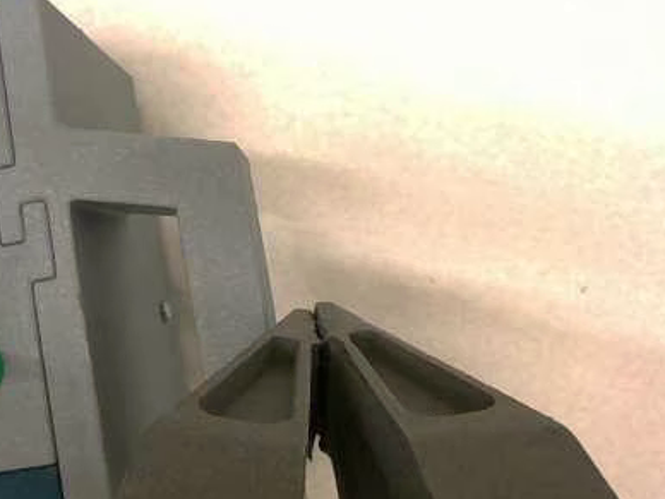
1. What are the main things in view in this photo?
Gripper fingers, a grey object, a pale surface
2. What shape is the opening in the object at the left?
The opening is roughly a tall rectangle.
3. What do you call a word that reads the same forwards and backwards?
It is called a palindrome.
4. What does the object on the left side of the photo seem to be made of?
It seems to be made of hard plastic.
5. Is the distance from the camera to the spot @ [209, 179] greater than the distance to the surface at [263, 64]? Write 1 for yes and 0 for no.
0
